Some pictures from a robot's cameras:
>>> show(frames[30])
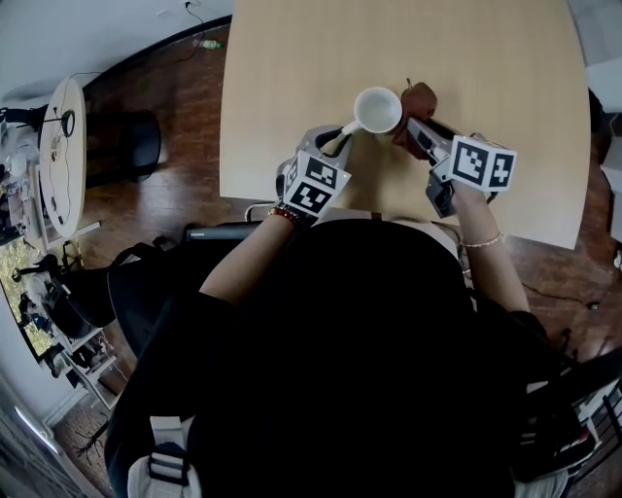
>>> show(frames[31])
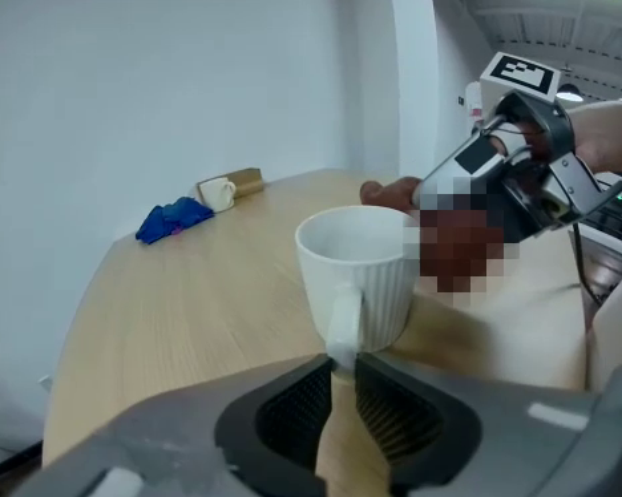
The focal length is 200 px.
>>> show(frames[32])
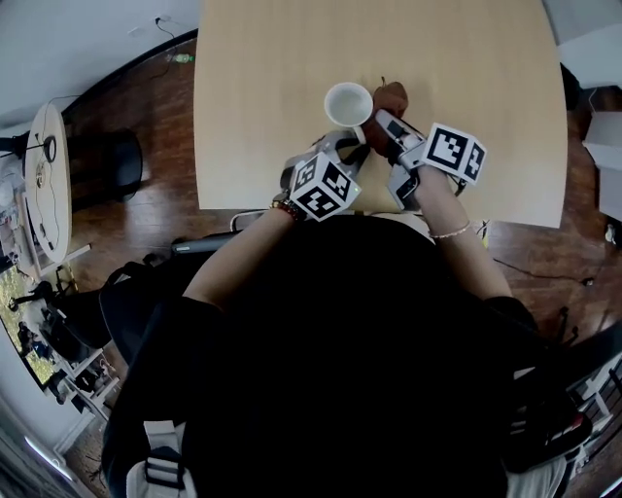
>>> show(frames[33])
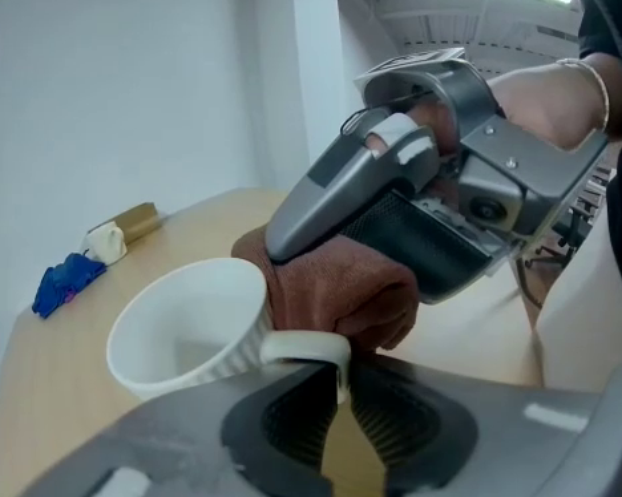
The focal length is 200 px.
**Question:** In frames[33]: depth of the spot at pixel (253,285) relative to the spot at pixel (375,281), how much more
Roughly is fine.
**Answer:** around 4 centimeters

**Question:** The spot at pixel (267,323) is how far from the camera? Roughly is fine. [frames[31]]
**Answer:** around 20 centimeters

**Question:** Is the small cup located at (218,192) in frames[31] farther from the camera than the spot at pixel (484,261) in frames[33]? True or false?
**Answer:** true

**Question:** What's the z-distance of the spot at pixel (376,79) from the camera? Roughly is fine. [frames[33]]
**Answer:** around 9 centimeters

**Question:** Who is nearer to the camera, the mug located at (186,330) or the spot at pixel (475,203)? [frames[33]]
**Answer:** the spot at pixel (475,203)

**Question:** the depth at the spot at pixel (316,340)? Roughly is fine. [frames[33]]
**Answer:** around 9 centimeters

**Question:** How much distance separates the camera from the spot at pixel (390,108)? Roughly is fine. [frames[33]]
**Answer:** around 10 centimeters

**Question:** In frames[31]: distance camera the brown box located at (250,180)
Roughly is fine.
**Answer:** around 70 centimeters

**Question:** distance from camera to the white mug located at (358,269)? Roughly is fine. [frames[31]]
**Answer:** around 12 centimeters

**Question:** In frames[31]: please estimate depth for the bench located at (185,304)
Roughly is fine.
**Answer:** around 24 centimeters

